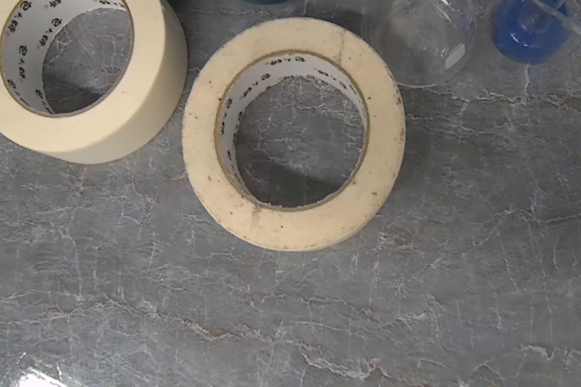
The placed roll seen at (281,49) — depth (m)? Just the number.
0.263
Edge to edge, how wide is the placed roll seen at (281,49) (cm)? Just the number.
11.6
